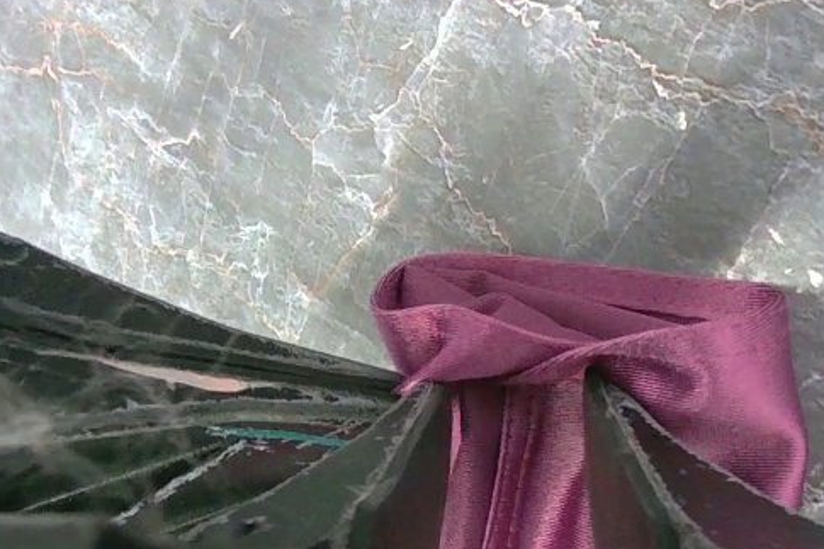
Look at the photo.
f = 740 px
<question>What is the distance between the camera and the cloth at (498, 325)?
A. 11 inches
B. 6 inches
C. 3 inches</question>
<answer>B</answer>
